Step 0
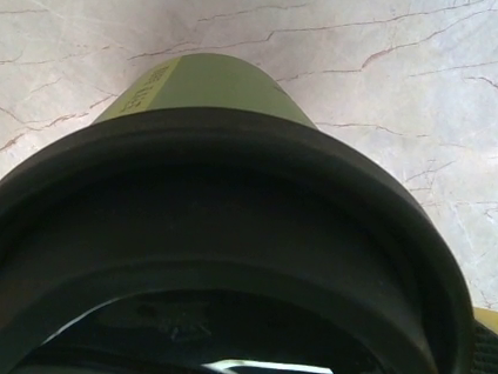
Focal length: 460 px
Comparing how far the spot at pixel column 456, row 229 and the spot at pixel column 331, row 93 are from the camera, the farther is the spot at pixel column 456, row 229.
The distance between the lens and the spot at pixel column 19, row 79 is 15.8 centimetres.
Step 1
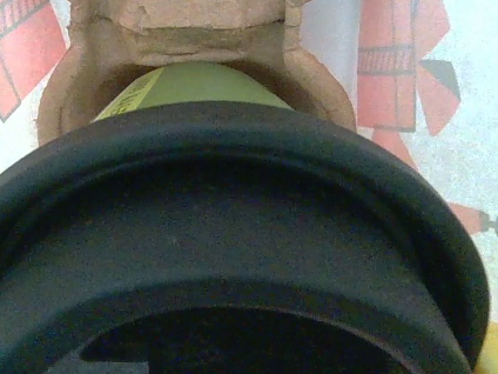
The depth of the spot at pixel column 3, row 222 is 5.8 centimetres.
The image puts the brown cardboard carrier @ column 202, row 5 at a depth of 12.5 centimetres.
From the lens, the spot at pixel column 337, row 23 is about 17.1 centimetres away.
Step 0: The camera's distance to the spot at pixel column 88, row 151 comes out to 5.9 centimetres.
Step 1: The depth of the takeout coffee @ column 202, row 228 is 5.1 centimetres.
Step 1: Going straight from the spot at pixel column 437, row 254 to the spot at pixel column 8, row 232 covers 5.9 centimetres.
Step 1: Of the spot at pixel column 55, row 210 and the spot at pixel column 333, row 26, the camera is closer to the spot at pixel column 55, row 210.
